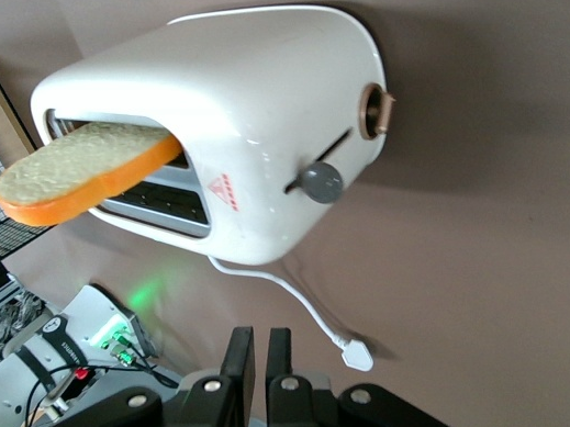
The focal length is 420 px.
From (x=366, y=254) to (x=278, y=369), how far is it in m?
0.324

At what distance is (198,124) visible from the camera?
0.213 m

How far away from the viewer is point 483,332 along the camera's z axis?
406mm

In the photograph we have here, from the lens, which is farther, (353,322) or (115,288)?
(115,288)

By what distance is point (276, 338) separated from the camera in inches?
5.70

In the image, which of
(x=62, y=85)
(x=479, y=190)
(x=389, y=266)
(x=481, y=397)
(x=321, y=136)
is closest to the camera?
(x=321, y=136)

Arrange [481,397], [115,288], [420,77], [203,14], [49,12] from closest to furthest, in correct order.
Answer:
1. [420,77]
2. [203,14]
3. [481,397]
4. [49,12]
5. [115,288]

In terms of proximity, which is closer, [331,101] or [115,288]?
[331,101]

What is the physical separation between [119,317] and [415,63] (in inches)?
34.58

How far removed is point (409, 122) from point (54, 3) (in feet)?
1.424

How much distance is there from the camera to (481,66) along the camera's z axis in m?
0.274

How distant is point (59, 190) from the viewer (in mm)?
224

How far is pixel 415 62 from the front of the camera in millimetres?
296

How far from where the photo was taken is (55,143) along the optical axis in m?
0.291

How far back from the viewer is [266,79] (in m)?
0.221

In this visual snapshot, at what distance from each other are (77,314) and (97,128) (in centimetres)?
77.1

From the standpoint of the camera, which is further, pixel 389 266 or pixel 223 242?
pixel 389 266

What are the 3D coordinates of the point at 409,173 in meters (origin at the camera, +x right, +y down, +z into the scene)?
(0.104, -0.033, 0.352)

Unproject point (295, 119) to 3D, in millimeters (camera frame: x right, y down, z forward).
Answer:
(6, -51, 225)

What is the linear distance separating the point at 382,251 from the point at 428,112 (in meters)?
0.157

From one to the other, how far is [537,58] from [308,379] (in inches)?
9.75

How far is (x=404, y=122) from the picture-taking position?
328 millimetres

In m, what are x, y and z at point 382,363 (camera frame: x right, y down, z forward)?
(0.121, 0.186, 0.528)
